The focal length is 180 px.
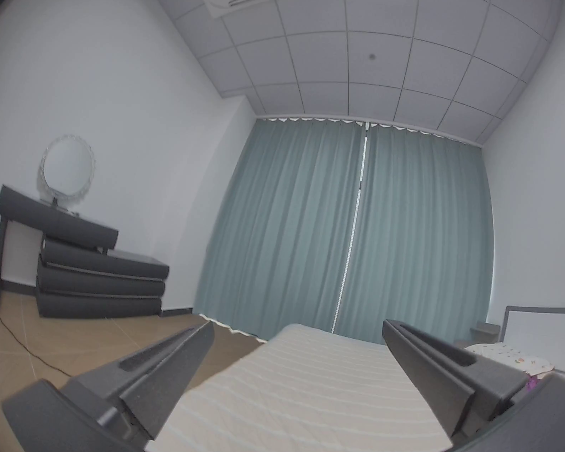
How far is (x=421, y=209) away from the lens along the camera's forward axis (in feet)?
5.346

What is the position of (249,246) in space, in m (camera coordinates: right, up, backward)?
(-0.385, -0.234, -2.101)

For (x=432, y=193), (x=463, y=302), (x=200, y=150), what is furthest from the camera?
(x=200, y=150)

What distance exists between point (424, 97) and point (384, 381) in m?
2.560

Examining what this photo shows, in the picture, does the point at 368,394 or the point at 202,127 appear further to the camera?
the point at 202,127

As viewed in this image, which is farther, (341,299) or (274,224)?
(274,224)

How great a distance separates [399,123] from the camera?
1.948 m

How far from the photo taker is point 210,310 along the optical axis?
203.6 cm

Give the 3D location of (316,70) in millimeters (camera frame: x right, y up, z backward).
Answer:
(334, 1717, -1661)

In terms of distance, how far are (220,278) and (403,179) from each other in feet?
7.900

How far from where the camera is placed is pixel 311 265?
182.5cm

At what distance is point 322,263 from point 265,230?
0.738m

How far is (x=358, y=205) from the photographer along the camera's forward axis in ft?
6.060

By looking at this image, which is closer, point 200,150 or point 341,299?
point 341,299

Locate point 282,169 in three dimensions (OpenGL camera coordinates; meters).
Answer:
(-0.010, 0.715, -2.275)

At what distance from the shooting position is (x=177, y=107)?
1.793 m

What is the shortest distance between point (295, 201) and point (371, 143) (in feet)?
3.950

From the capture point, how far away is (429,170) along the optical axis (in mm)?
1713

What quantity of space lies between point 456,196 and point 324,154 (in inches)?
65.02

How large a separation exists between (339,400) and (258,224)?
185.9cm

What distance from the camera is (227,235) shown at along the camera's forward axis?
7.326ft

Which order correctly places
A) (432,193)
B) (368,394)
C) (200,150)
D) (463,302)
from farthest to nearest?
(200,150) → (432,193) → (463,302) → (368,394)

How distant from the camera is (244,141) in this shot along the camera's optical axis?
99.39 inches
